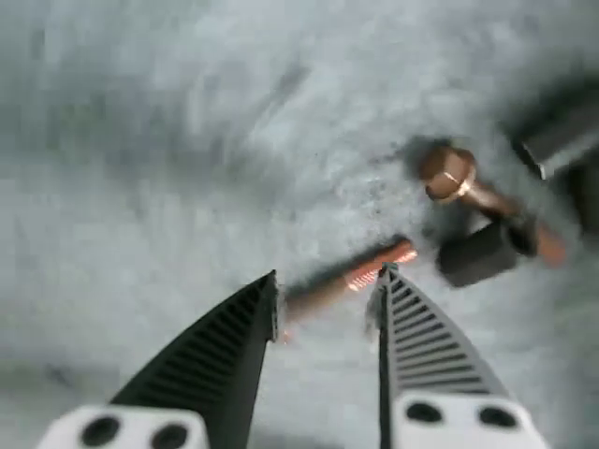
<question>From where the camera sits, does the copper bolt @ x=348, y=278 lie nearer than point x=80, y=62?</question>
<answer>nope</answer>
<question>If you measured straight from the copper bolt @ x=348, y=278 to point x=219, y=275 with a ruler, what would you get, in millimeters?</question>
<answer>56 mm</answer>
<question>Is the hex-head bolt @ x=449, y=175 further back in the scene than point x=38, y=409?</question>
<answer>nope</answer>
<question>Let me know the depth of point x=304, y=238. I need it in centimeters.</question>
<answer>17.2 cm</answer>
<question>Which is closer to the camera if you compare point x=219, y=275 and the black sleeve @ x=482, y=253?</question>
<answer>the black sleeve @ x=482, y=253</answer>
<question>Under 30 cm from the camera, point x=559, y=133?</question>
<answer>yep</answer>
